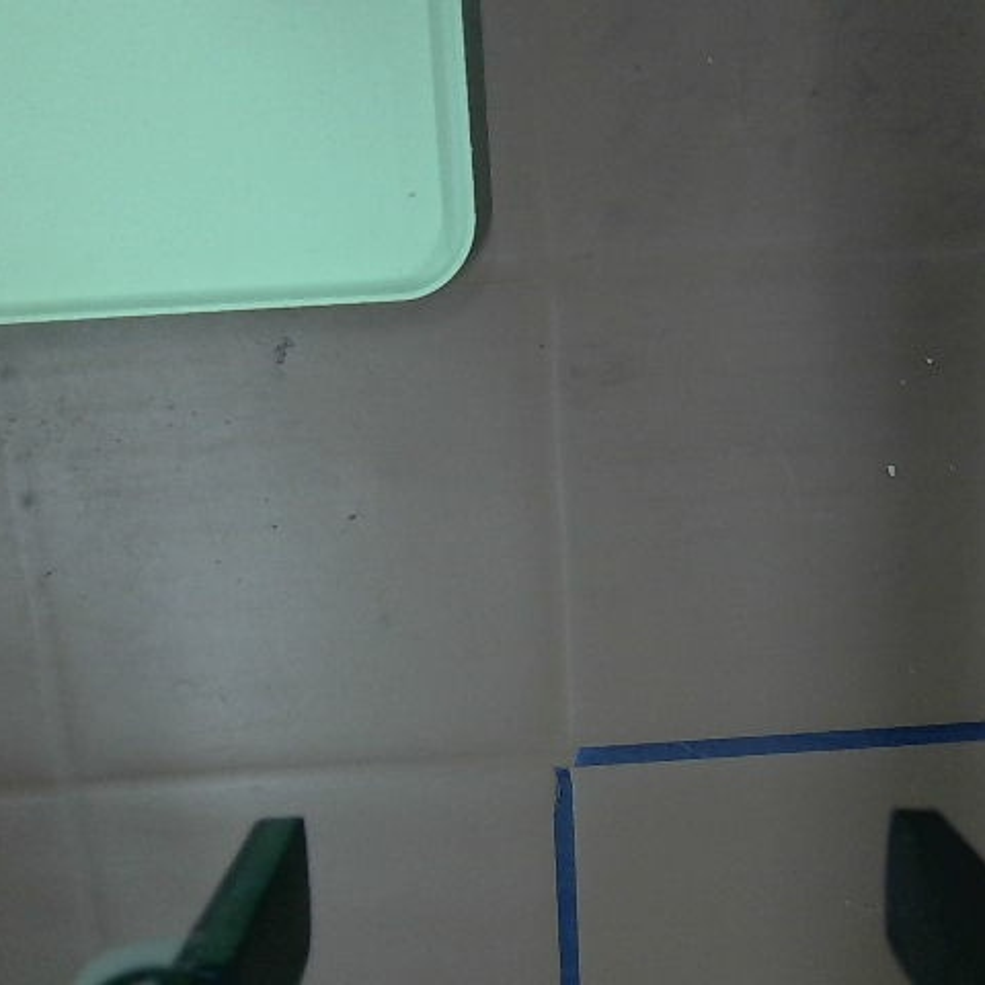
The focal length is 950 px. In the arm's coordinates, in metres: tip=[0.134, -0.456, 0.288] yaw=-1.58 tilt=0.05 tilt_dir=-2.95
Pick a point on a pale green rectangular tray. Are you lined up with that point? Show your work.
Pale green rectangular tray: at (76, 159)
Going straight down, the gripper lands at: (542, 526)
Error right in the picture ≈ -0.199 m
Error up in the picture ≈ 0.167 m
Picture right, in the arm's axes = (cos(yaw), sin(yaw)) = (cos(-1.58), sin(-1.58)) = (-0.009, -1.000)
Picture up, in the arm's axes = (-sin(yaw), cos(yaw)) = (1.000, -0.009)
Move = error right · picture right + error up · picture up = -0.199 · (-0.009, -1.000) + 0.167 · (1.000, -0.009) = (0.169, 0.197) m
New position = tip + move = (0.134, -0.456) + (0.169, 0.197) = (0.303, -0.259) m
Length of the move = √(0.169² + 0.197²) = 0.260 m
Lined up (within 0.02 m)? 0.260 ≥ 0.02, so no
